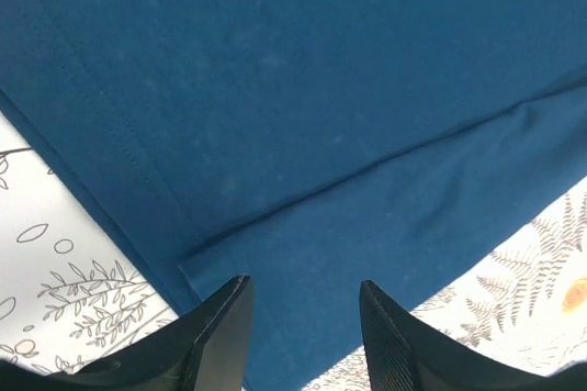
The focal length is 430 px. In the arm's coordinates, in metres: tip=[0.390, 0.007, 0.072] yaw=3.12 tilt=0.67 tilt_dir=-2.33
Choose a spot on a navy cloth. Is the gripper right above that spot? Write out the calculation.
Navy cloth: pixel (316, 132)
Going straight down, the gripper lands at: (249, 236)
Gap right in the picture ≈ 0.033 m
Gap up in the picture ≈ 0.043 m
Picture right, in the arm's axes = (cos(yaw), sin(yaw)) = (cos(3.12), sin(3.12)) = (-1.000, 0.022)
Picture up, in the arm's axes = (-sin(yaw), cos(yaw)) = (-0.022, -1.000)
Move = gap right × picture right + gap up × picture up = 0.033 × (-1.000, 0.022) + 0.043 × (-0.022, -1.000) = (-0.034, -0.042) m
New position = tip + move = (0.390, 0.007) + (-0.034, -0.042) = (0.356, -0.035) m
Length of the move = √((-0.034)² + (-0.042)²) = 0.054 m
Lined up (within 0.02 m)? 0.054 ≥ 0.02, so no
